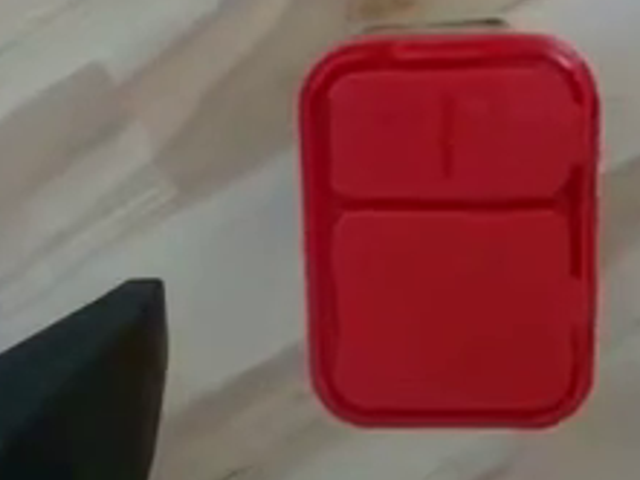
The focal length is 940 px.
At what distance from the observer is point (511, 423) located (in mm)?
161

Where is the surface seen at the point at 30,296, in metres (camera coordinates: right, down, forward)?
(-0.080, 0.015, 0.262)

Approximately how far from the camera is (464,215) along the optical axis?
0.503 feet

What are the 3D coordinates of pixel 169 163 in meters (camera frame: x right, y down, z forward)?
(-0.040, -0.020, 0.246)

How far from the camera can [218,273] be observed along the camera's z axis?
256mm

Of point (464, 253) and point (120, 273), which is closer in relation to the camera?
point (464, 253)

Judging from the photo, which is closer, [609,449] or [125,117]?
[125,117]

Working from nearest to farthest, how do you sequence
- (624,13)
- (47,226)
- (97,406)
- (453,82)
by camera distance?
(97,406) < (453,82) < (624,13) < (47,226)

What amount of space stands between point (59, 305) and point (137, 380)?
0.174 m

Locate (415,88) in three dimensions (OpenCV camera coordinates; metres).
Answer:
(0.015, -0.025, 0.150)

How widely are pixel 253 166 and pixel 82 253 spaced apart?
54mm

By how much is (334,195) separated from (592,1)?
4.19 inches

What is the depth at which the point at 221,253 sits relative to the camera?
0.254m

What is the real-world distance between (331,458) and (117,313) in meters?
0.187

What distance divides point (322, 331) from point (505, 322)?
30mm

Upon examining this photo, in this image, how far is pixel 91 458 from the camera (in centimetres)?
8.6

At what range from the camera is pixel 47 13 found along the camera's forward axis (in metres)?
0.235

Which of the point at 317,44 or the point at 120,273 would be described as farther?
the point at 120,273

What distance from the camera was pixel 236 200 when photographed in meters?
0.249

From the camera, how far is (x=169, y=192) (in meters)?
0.249

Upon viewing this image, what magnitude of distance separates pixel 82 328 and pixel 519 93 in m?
0.084

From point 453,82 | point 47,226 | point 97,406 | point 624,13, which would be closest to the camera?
point 97,406

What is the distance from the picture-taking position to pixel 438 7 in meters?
0.227
